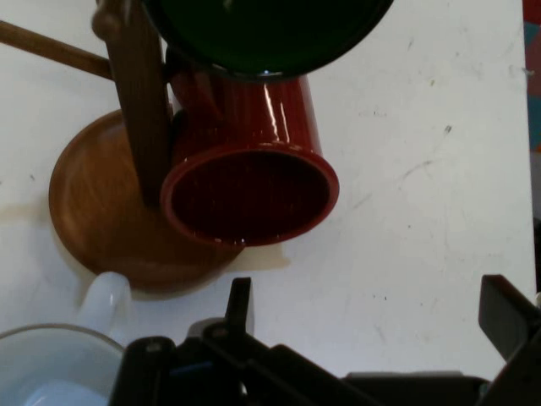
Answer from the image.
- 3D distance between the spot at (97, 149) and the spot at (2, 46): 143mm
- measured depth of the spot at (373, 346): 343mm
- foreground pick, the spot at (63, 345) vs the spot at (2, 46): the spot at (63, 345)
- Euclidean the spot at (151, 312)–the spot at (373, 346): 149mm
